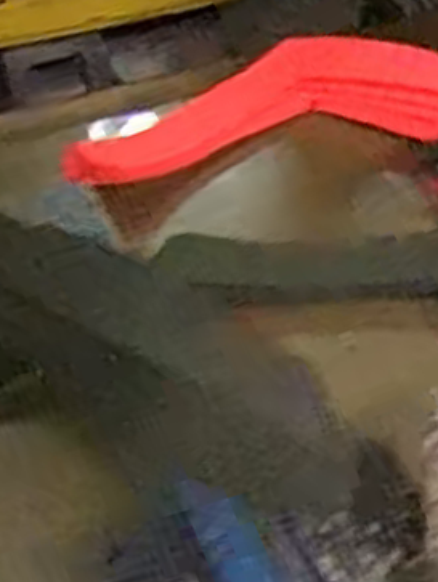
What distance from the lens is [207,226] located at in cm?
69.8

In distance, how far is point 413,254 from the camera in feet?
2.21

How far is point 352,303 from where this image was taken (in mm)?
663

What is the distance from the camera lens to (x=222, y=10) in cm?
85.8

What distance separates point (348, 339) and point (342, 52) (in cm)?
23.8

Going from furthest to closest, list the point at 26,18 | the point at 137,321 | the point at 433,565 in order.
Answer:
the point at 26,18 > the point at 137,321 > the point at 433,565

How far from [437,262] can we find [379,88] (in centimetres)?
16.1

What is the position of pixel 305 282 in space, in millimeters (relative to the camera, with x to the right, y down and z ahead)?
(52, -5, 674)

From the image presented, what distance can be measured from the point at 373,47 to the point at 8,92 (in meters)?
0.27

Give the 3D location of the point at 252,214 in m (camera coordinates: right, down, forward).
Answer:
(0.021, -0.048, 0.703)

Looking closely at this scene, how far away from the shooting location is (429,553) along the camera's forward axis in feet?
1.50

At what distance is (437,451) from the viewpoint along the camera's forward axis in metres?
0.49

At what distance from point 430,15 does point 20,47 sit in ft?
1.02

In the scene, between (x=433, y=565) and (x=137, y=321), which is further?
(x=137, y=321)

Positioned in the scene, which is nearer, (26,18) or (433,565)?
(433,565)

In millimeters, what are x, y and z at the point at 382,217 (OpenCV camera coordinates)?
(101, -45, 694)

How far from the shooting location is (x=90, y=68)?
88.4 centimetres

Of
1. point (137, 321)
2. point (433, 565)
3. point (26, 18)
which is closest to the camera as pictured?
point (433, 565)

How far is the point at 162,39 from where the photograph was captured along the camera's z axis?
0.87m

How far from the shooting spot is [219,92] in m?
0.73

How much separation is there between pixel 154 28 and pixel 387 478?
476 mm
